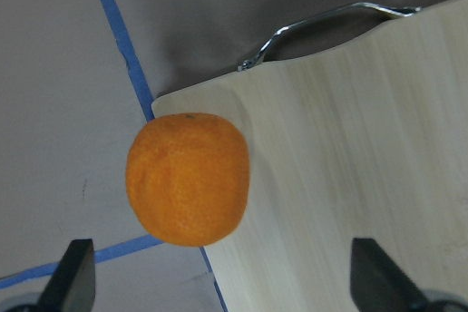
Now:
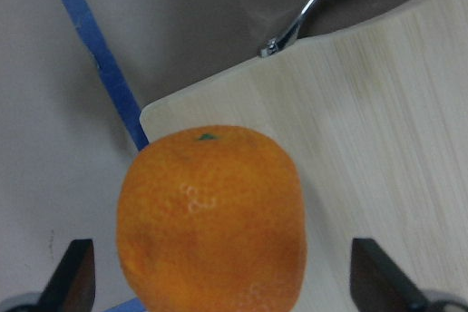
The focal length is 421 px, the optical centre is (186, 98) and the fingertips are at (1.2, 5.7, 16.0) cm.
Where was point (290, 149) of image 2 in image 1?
[253, 138]
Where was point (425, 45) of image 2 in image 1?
[352, 74]
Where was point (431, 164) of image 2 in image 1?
[356, 160]
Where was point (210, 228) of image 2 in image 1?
[179, 166]
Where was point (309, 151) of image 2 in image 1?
[267, 141]
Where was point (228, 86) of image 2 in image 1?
[212, 89]
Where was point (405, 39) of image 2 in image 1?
[338, 69]
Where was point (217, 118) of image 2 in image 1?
[203, 109]
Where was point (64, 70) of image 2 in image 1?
[105, 68]
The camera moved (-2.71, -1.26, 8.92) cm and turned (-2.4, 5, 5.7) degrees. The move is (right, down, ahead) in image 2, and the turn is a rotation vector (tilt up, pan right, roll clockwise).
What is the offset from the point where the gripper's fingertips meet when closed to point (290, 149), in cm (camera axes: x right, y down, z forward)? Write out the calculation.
Match in image 1: (253, 138)
Lens distortion: small
With the camera's turn undone = (253, 138) rotated by (2.4, -5, -5.7) degrees = (218, 115)
Shift in x = 218 - 290 = -72 px
Pixels from centre = 218 - 186 = 32 px
Depth = (focal length * move right - pixels from centre * move ahead) / shift = (421 * (-2.71) - 32 * 8.92) / (-72) = (-1140.91 - 285.44) / (-72) = -1426.35 / (-72) = 19.8 cm
Right of the camera = (x - centre x) * depth / focal length = (290 - 186) * 19.8 / 421 = 4.9 cm
Down from the camera = (y - centre y) * depth / focal length = (149 - 98) * 19.8 / 421 = 2.4 cm
From the fingertips = (right, down, depth) - fingertips = (4.9, 2.4, 19.8) - (1.2, 5.7, 16.0) = (3.7, -3.3, 3.8) cm
Would the fingertips close on that exact spot? no
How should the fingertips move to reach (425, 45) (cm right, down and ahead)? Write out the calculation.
Match in image 1: (352, 74)
Lens distortion: small
With the camera's turn undone = (352, 74) rotated by (2.4, -5, -5.7) degrees = (308, 43)
Shift in x = 308 - 425 = -117 px
Pixels from centre = 308 - 186 = 122 px
Depth = (focal length * move right - pixels from centre * move ahead) / shift = (421 * (-2.71) - 122 * 8.92) / (-117) = (-1140.91 - 1088.24) / (-117) = -2229.15 / (-117) = 19.1 cm
Right of the camera = (x - centre x) * depth / focal length = (425 - 186) * 19.1 / 421 = 10.8 cm
Down from the camera = (y - centre y) * depth / focal length = (45 - 98) * 19.1 / 421 = -2.4 cm
From the fingertips = (right, down, depth) - fingertips = (10.8, -2.4, 19.1) - (1.2, 5.7, 16.0) = (9.6, -8.1, 3.1) cm
Would the fingertips close on that exact spot? no
